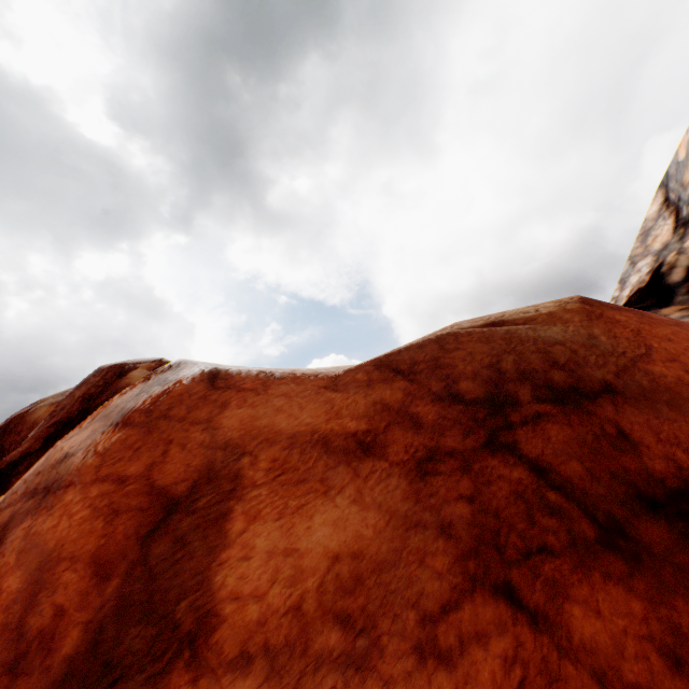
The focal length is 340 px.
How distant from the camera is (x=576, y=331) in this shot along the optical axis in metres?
3.44

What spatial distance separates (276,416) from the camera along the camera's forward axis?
3348mm

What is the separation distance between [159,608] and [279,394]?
2.01 m

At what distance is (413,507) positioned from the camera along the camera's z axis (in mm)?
2814

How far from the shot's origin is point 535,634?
5.96 ft

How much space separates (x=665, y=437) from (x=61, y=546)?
14.3 feet

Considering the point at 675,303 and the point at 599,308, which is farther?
the point at 675,303

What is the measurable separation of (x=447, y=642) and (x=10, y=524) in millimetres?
3305

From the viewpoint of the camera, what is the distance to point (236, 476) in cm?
267

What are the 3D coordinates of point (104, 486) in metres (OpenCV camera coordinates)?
(-1.80, 1.07, 2.59)

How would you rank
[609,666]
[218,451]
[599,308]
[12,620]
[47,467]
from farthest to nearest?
1. [599,308]
2. [47,467]
3. [218,451]
4. [12,620]
5. [609,666]

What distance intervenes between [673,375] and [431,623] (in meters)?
2.84

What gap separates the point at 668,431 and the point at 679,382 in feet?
1.80

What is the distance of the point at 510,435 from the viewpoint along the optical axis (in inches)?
117

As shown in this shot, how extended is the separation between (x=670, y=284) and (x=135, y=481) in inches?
617

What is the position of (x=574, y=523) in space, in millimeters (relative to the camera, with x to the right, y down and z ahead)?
(1499, 1169, 2246)

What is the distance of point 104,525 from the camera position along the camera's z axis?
2.33 metres

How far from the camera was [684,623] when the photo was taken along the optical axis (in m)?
1.75

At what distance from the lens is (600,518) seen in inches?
88.2

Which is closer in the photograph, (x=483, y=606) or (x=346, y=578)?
(x=483, y=606)

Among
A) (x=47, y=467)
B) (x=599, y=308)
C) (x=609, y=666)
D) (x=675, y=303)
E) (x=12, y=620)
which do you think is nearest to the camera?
(x=609, y=666)

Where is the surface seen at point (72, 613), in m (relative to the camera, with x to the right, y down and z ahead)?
(-1.49, 1.47, 1.89)

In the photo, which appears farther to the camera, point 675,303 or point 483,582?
point 675,303
